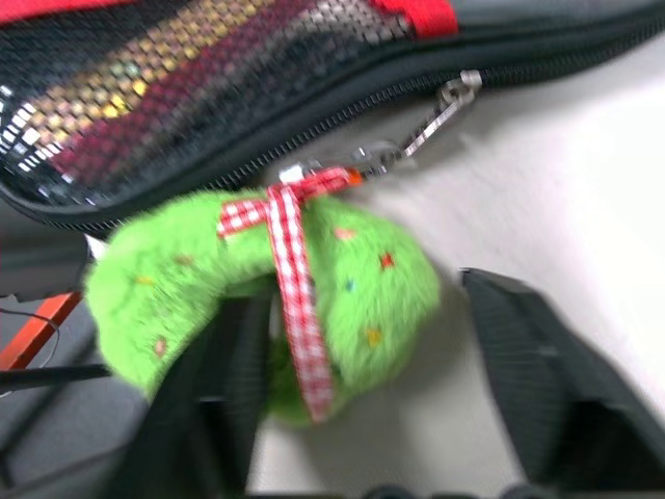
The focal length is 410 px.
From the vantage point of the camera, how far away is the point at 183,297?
94 millimetres

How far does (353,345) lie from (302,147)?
56 mm

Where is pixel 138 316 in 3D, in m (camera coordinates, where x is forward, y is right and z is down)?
(0.095, -0.044, 0.016)

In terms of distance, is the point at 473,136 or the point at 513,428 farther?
the point at 473,136

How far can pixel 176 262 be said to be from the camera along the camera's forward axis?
0.10m

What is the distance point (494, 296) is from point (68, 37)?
0.453ft

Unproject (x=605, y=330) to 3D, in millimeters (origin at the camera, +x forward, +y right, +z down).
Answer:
(103, 71, 21)

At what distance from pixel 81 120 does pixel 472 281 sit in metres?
0.11

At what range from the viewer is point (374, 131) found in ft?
0.40

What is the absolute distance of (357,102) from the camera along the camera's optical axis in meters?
0.11

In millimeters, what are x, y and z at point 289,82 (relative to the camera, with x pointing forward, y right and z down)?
(108, -10, -44)

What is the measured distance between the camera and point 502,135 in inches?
4.86

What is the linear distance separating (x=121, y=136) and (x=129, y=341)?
55mm

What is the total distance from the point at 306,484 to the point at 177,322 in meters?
0.05

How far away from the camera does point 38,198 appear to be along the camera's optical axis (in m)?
0.11

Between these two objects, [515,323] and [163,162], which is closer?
[515,323]

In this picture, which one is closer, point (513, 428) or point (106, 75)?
point (513, 428)

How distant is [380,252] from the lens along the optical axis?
9.5cm

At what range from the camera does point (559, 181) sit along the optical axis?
0.391 feet

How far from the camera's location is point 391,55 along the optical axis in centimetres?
10.8

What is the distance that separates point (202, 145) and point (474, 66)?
77mm
